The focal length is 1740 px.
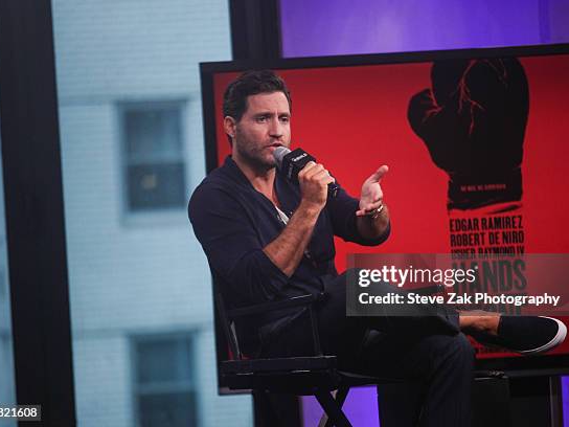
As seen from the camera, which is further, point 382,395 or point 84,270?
point 84,270

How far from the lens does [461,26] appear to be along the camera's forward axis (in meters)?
8.19

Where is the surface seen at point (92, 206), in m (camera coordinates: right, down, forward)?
(-0.88, -0.03, 8.02)

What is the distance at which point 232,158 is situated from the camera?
7.06 m

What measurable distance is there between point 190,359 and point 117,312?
1.43 feet

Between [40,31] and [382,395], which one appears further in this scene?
[40,31]

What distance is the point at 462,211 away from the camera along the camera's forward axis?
7.39 metres

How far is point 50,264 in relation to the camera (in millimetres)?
7772

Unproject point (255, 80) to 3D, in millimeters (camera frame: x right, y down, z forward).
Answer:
(-117, -543, 7098)

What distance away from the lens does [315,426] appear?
25.8ft

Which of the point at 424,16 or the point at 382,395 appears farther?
the point at 424,16

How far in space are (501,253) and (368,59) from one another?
0.99 metres

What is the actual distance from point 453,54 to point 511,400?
1.57m

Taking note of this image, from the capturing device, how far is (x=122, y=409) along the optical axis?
810cm

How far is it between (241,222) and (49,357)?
154cm

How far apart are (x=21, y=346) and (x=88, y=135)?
103 centimetres

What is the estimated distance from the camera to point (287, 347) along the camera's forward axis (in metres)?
5.96

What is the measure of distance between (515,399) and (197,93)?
2027 mm

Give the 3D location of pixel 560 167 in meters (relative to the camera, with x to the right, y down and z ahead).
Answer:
(1.17, -0.19, 7.42)

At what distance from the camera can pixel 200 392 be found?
821 cm

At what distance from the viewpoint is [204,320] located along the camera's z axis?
8.13 meters
